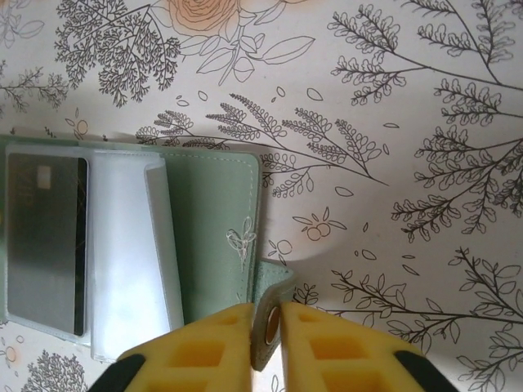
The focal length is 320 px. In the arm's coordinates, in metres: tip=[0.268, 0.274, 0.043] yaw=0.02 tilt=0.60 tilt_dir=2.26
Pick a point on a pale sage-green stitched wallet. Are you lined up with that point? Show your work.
Pale sage-green stitched wallet: pixel (213, 184)
Spot straight below the gripper: (282, 304)
Offset right in the picture ≈ -0.032 m
Offset up in the picture ≈ 0.041 m
Picture right, in the arm's axes = (cos(yaw), sin(yaw)) = (cos(0.02), sin(0.02)) = (1.000, 0.020)
Picture up, in the arm's axes = (-sin(yaw), cos(yaw)) = (-0.020, 1.000)
Move = offset right × picture right + offset up × picture up = -0.032 × (1.000, 0.020) + 0.041 × (-0.020, 1.000) = (-0.033, 0.040) m
Target = tip + move = (0.268, 0.274) + (-0.033, 0.040) = (0.235, 0.314) m
Length of the move = √((-0.033)² + 0.040²) = 0.052 m
Lined up (within 0.02 m)? 0.052 ≥ 0.02, so no
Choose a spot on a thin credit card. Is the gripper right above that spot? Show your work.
Thin credit card: pixel (46, 184)
Spot straight below the gripper: (282, 304)
Offset right in the picture ≈ -0.120 m
Offset up in the picture ≈ 0.044 m
Picture right, in the arm's axes = (cos(yaw), sin(yaw)) = (cos(0.02), sin(0.02)) = (1.000, 0.020)
Picture up, in the arm's axes = (-sin(yaw), cos(yaw)) = (-0.020, 1.000)
Move = offset right × picture right + offset up × picture up = -0.120 × (1.000, 0.020) + 0.044 × (-0.020, 1.000) = (-0.121, 0.042) m
Target = tip + move = (0.268, 0.274) + (-0.121, 0.042) = (0.147, 0.316) m
Length of the move = √((-0.121)² + 0.042²) = 0.128 m
Lined up (within 0.02 m)? 0.128 ≥ 0.02, so no
